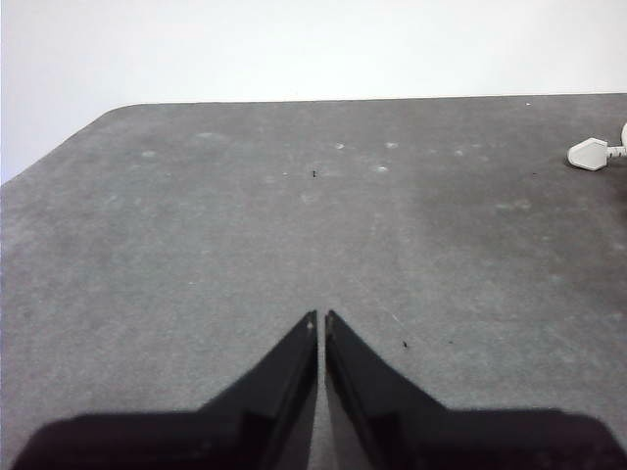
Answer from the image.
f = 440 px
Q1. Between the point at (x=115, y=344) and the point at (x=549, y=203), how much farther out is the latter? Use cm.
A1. 13

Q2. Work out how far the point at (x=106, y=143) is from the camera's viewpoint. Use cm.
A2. 59

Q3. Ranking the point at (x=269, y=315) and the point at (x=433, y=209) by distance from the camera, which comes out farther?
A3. point at (x=433, y=209)

